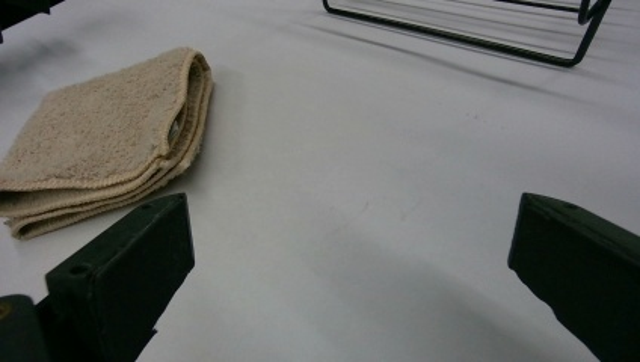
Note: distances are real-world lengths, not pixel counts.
The estimated distance from the point at (209, 35) to the point at (206, 207) is 8.3 in.
Relative to the camera, the point at (530, 234) sits at a depth of 3.2 in.
From the viewpoint, the point at (310, 58) is farther than the point at (206, 207) by approximately 2.8 in.
The depth of the point at (332, 116) is 8.2 in.
Measured in 3D, the distance from the point at (545, 240) to the point at (501, 171) is 3.5 in.
